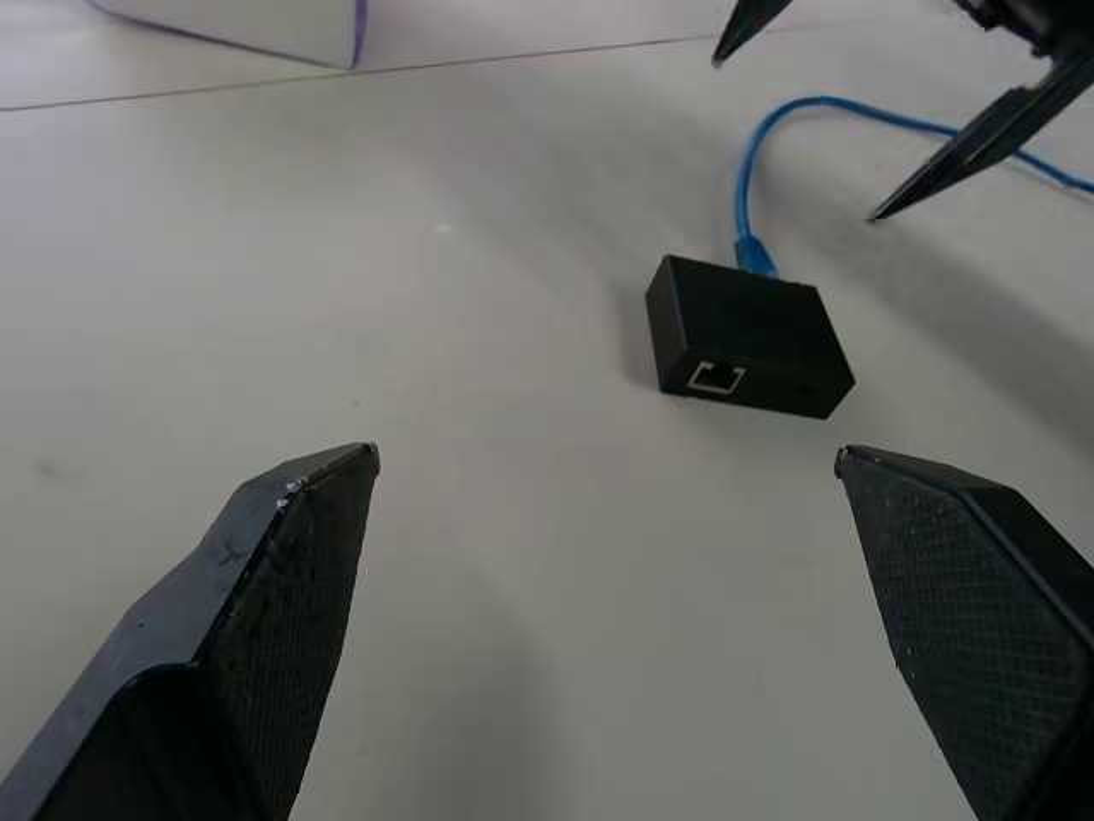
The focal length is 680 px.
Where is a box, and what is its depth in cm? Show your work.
Location: (751, 336)
Edges: (648, 321), (843, 353)
Size in pixels = √((843 - 648)² + (353 - 321)²) = 198 px
Real size ≈ 5.8 cm
Distance from the camera = focal length · real size / size in pixels = 680 · 5.8 / 198 = 19.9 cm
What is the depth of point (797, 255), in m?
0.26
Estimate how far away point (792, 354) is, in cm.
19.2
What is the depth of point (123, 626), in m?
0.06
